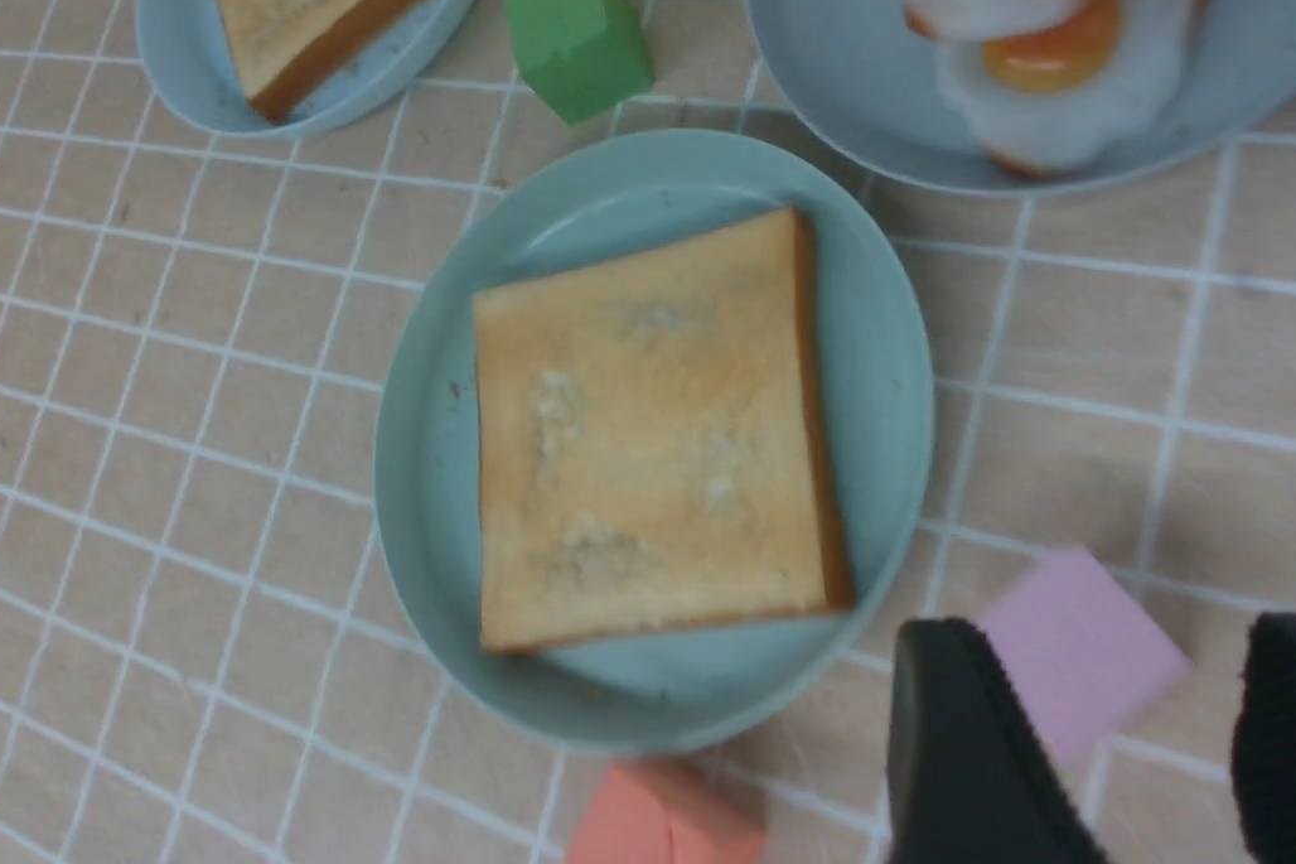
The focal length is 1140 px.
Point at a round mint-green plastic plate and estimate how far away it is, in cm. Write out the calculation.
Location: (636, 695)
Endpoints: (526, 730), (783, 151)
Apparent span = √((783 − 526)² + (730 − 151)²) = 633 px
Actual span ≈ 19.1 cm
Distance from the camera = focal length × actual span / apparent span = 1140 × 19.1 / 633 = 34.4 cm
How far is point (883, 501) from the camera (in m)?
0.320
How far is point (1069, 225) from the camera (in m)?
0.327
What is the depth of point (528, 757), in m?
0.357
